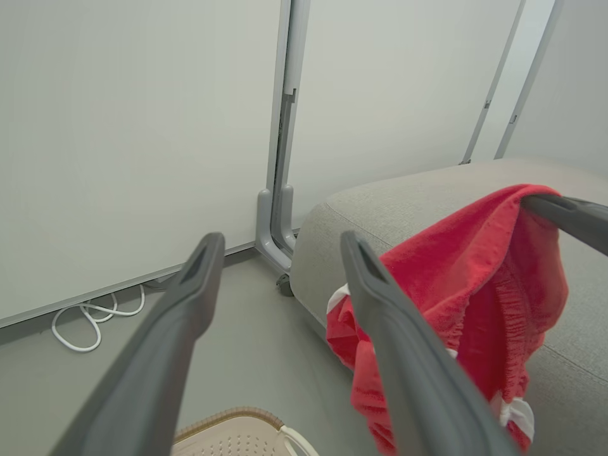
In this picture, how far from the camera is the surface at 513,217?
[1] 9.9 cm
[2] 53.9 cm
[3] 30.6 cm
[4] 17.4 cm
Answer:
[4]
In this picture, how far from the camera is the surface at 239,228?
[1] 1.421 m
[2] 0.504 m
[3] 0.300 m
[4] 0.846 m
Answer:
[4]
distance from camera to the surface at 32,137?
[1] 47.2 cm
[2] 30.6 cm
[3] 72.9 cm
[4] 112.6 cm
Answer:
[1]
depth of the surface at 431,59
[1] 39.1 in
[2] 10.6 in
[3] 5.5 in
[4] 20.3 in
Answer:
[1]
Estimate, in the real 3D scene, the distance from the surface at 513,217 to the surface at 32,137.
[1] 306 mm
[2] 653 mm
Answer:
[2]
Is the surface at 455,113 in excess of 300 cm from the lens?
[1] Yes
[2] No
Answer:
[2]
